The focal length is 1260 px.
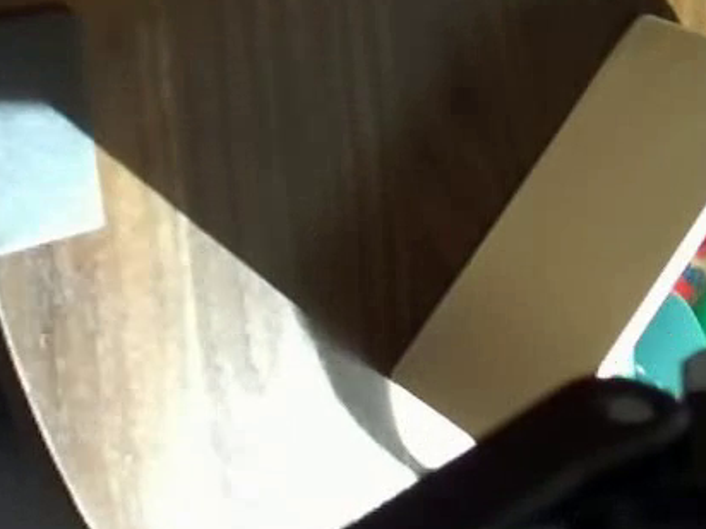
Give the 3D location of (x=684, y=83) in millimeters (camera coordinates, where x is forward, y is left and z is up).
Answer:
(343, -93, 51)

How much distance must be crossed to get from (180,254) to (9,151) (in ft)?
0.162

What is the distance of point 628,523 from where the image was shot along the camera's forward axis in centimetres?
11.7

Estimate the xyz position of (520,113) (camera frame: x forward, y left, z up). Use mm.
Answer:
(352, -47, 43)

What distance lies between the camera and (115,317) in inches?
11.99

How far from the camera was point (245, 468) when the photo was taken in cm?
34.4

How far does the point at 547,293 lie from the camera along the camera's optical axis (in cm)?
33.8

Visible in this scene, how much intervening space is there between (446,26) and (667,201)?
0.075m

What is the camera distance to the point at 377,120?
0.324 m

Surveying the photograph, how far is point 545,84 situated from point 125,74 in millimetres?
125

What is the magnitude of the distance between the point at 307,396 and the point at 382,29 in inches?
3.95

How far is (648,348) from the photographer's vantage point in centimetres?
36.5

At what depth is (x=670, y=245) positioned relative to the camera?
32.0 centimetres

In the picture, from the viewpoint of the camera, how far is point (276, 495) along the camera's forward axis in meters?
0.354

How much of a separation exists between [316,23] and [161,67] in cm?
3.9

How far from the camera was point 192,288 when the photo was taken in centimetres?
31.3

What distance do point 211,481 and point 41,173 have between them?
10.0 centimetres

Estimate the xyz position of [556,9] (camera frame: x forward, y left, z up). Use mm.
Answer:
(345, -56, 71)
